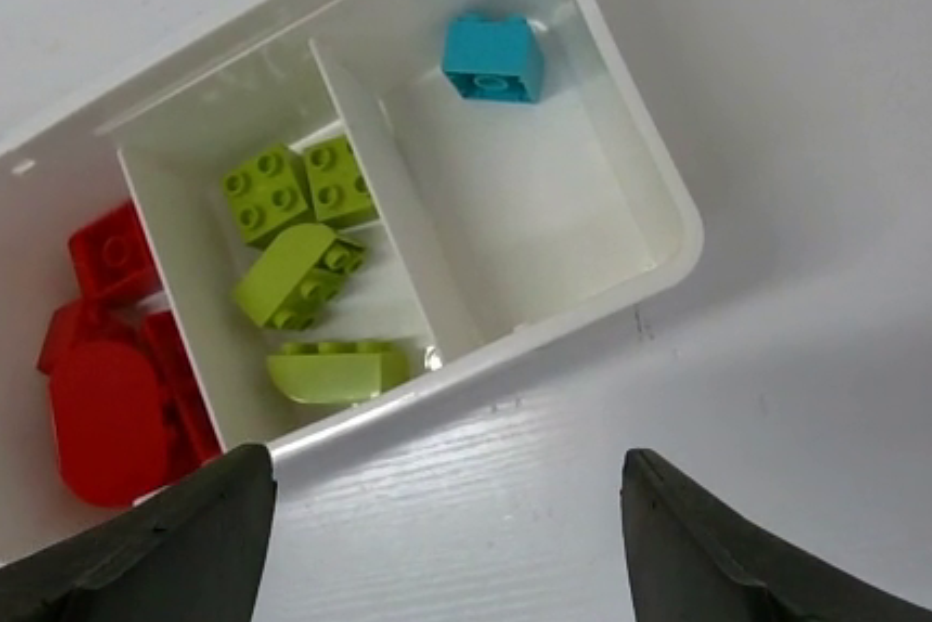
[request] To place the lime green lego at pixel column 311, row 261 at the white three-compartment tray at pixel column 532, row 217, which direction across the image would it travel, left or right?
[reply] right
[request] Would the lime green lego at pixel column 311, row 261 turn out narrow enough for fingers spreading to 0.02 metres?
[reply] Nope
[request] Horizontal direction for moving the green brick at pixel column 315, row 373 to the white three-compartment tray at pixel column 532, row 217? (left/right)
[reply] right
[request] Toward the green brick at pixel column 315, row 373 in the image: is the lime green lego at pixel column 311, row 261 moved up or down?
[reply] down
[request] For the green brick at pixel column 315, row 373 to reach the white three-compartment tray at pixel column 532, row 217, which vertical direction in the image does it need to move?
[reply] up
